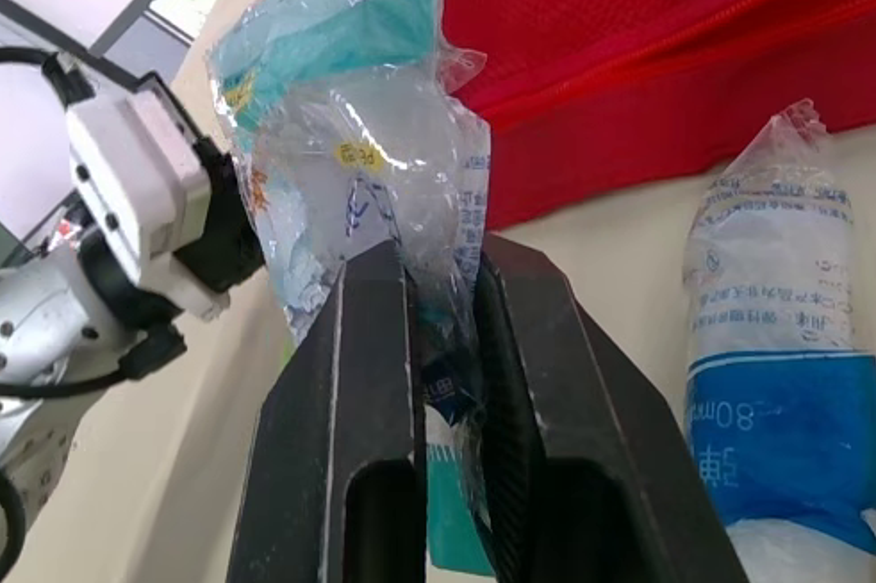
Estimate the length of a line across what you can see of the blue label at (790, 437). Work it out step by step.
Real size ≈ 3.1 cm
Opposite edges: (790, 353), (790, 519)
Size in pixels = 519 - 353 = 166 px
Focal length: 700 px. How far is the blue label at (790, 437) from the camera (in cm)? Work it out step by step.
Depth = focal length × real size / size in pixels = 700 × 3.1 / 166 = 13.1 cm
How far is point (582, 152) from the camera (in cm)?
21.9
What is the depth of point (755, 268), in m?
0.149
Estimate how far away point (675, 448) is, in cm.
6.1
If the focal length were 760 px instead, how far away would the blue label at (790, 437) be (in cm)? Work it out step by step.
Depth = focal length × real size / size in pixels = 760 × 3.1 / 166 = 14.2 cm
